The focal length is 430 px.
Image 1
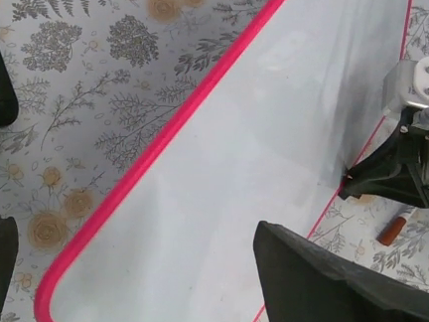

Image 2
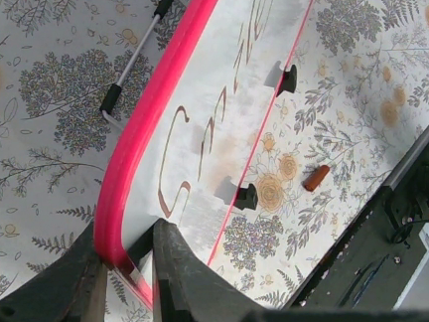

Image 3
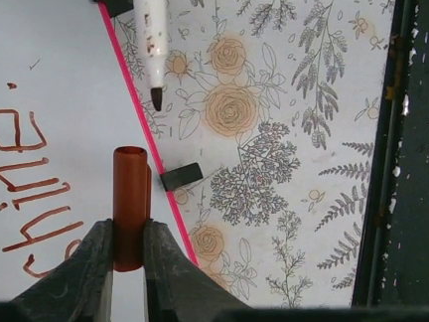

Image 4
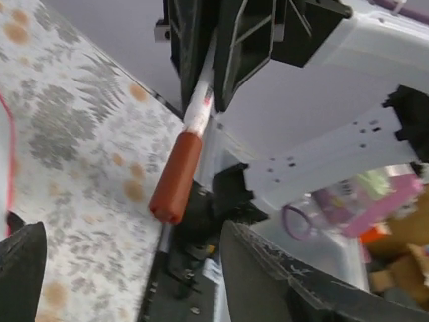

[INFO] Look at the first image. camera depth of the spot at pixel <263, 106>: 27.4 cm
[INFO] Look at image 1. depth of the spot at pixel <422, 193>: 42.3 cm
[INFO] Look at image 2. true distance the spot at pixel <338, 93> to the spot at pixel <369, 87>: 7.0 cm
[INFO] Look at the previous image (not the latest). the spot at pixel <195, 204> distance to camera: 34.2 cm
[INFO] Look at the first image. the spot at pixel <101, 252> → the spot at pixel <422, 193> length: 33.3 cm
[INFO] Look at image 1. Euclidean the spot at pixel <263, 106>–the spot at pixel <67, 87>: 25.6 cm
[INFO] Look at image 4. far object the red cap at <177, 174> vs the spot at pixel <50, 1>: the spot at pixel <50, 1>
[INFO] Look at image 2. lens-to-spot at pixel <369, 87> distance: 61.8 cm
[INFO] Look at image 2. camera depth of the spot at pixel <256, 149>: 47.2 cm
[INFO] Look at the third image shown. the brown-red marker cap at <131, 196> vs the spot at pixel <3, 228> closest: the brown-red marker cap at <131, 196>
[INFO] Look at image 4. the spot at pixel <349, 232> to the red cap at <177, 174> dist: 102.6 cm
